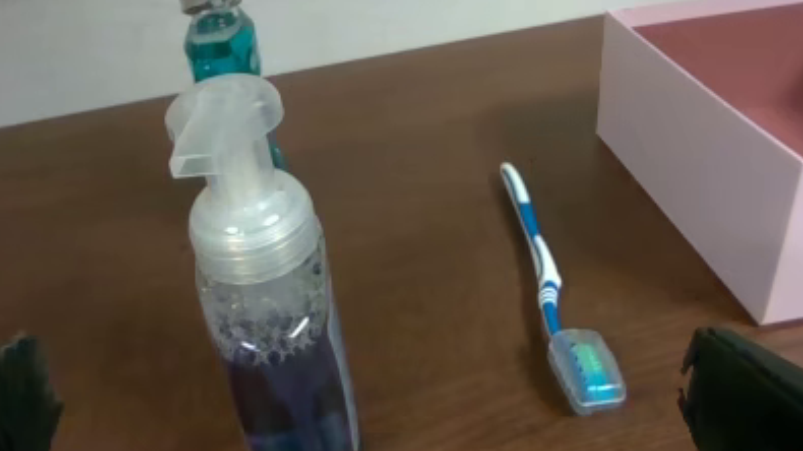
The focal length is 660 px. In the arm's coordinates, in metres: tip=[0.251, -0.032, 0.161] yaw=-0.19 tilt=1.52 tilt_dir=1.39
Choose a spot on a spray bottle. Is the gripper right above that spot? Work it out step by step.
Spray bottle: pixel (267, 326)
Spot straight below the gripper: below the image
Error right in the image ~ -0.038 m
Error up in the image ~ 0.074 m
Image right, in the arm's axes = (cos(yaw), sin(yaw)) = (cos(-0.19), sin(-0.19)) = (0.982, -0.189)
Image up, in the arm's axes = (-sin(yaw), cos(yaw)) = (0.189, 0.982)
Move = error right * image right + error up * image up = -0.038 * (0.982, -0.189) + 0.074 * (0.189, 0.982) = (-0.023, 0.080) m
Goal = tip + move = (0.251, -0.032) + (-0.023, 0.080) = (0.228, 0.048) m
Distance to move = sqrt((-0.023)**2 + 0.080**2) = 0.083 m
Lined up (within 0.02 m)? 0.083 >= 0.02, so no
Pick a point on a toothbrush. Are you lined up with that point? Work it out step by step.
Toothbrush: pixel (549, 289)
Spot straight below the gripper: below the image
Error right in the image ~ 0.071 m
Error up in the image ~ 0.191 m
Image right, in the arm's axes = (cos(yaw), sin(yaw)) = (cos(-0.19), sin(-0.19)) = (0.982, -0.189)
Image up, in the arm's axes = (-sin(yaw), cos(yaw)) = (0.189, 0.982)
Move = error right * image right + error up * image up = 0.071 * (0.982, -0.189) + 0.191 * (0.189, 0.982) = (0.106, 0.174) m
Goal = tip + move = (0.251, -0.032) + (0.106, 0.174) = (0.357, 0.142) m
Distance to move = sqrt(0.106**2 + 0.174**2) = 0.204 m
Lined up (within 0.02 m)? 0.204 >= 0.02, so no
